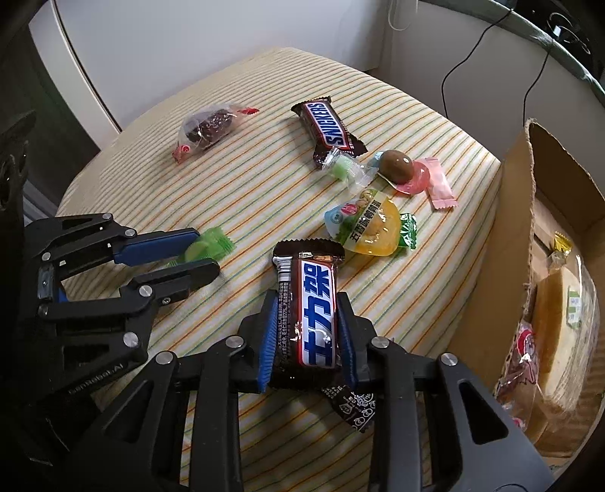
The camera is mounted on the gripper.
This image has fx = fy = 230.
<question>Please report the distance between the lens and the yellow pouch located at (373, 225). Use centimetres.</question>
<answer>Close to 12.4 cm.</answer>
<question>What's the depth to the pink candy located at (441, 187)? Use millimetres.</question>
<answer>About 151 mm from the camera.</answer>
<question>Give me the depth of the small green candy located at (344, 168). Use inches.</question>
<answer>Somewhere near 6.0 in.</answer>
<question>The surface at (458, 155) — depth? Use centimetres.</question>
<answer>17.2 cm.</answer>
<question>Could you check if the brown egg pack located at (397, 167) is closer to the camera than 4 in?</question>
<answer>no</answer>
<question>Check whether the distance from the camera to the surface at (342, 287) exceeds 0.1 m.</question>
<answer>yes</answer>
